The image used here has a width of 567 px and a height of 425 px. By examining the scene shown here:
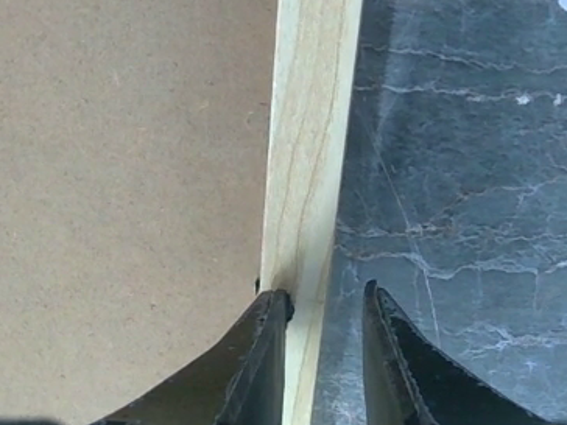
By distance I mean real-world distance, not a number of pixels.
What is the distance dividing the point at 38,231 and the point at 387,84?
0.09 metres

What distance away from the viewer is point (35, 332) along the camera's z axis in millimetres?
183

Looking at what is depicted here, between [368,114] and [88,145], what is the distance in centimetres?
6.3

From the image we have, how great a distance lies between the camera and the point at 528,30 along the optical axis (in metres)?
0.13

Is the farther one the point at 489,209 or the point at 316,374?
the point at 316,374

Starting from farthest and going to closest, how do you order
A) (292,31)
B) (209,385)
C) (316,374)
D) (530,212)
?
(316,374) → (530,212) → (292,31) → (209,385)

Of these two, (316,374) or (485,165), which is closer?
(485,165)

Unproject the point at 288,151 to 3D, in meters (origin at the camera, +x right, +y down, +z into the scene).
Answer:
(0.001, -0.012, 0.136)

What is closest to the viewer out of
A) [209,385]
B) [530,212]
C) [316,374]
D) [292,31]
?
[209,385]

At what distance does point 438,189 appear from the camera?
0.15m

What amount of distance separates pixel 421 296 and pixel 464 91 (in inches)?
2.06

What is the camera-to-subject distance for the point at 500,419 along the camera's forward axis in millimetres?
74

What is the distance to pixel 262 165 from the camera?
0.15 meters

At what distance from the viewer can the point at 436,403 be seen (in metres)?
0.08

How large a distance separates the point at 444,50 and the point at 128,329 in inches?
4.20

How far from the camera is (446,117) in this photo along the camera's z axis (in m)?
0.14

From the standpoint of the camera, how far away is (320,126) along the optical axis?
134 millimetres

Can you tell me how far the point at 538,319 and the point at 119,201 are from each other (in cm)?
10.5

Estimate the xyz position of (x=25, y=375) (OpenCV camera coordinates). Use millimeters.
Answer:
(-71, 46, 192)

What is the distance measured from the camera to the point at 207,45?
5.51 inches

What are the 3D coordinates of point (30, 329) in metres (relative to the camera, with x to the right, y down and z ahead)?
(-0.067, 0.031, 0.183)

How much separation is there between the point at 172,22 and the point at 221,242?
52 mm

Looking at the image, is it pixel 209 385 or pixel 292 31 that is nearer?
pixel 209 385
